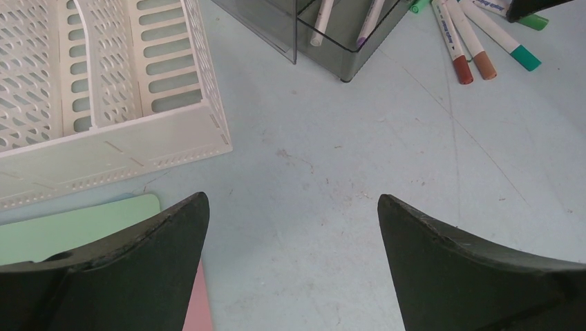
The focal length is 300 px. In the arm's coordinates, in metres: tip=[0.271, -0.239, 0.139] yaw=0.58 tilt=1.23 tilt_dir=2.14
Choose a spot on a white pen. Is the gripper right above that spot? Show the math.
White pen: at (322, 14)
Where the gripper would land: (291, 234)
Offset right in the picture ≈ 0.034 m
Offset up in the picture ≈ 0.237 m
Picture right, in the arm's axes = (cos(yaw), sin(yaw)) = (cos(0.58), sin(0.58)) = (0.836, 0.548)
Picture up, in the arm's axes = (-sin(yaw), cos(yaw)) = (-0.548, 0.836)
Move = offset right · picture right + offset up · picture up = 0.034 · (0.836, 0.548) + 0.237 · (-0.548, 0.836) = (-0.101, 0.217) m
New position = tip + move = (0.271, -0.239) + (-0.101, 0.217) = (0.170, -0.022) m
Distance to move = √((-0.101)² + 0.217²) = 0.239 m
Lined up (within 0.02 m)? 0.239 ≥ 0.02, so no
